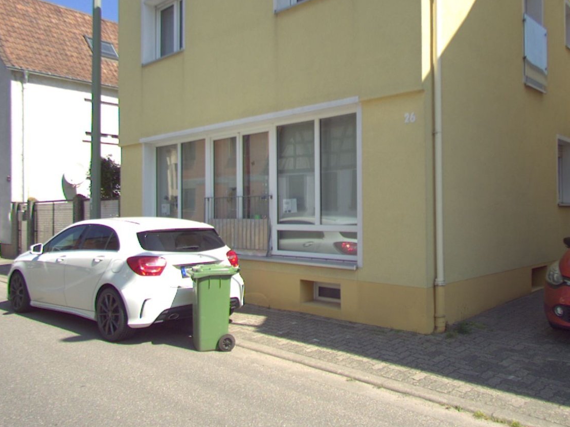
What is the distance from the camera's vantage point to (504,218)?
7.44m

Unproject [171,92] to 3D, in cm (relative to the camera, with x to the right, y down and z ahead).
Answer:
(-216, -225, 976)

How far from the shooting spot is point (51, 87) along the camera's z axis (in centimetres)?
1732

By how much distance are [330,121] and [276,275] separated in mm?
2381

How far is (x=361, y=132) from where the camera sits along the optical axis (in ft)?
22.7

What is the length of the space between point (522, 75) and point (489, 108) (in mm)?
1458

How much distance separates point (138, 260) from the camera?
19.8 ft

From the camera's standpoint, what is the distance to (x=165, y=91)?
32.4ft

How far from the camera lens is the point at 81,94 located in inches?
711

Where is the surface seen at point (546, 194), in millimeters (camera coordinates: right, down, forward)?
(4595, -315, 8755)

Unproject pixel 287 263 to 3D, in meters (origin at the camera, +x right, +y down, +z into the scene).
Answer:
(0.04, 0.72, 7.62)

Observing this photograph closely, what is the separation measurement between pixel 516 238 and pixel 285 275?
3.62 m

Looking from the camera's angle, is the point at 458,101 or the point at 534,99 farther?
the point at 534,99

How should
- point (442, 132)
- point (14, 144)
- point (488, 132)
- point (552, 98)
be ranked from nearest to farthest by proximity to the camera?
point (442, 132) < point (488, 132) < point (552, 98) < point (14, 144)

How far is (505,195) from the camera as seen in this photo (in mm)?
7492

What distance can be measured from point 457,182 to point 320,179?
6.43 ft

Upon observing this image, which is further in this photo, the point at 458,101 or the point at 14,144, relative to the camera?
the point at 14,144

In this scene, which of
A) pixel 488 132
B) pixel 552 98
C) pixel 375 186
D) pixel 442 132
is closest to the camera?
pixel 442 132

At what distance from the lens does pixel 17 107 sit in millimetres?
16566

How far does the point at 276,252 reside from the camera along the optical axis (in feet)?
26.6

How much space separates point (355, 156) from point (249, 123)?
2062 mm

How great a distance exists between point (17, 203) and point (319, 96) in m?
12.9

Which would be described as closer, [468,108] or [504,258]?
[468,108]
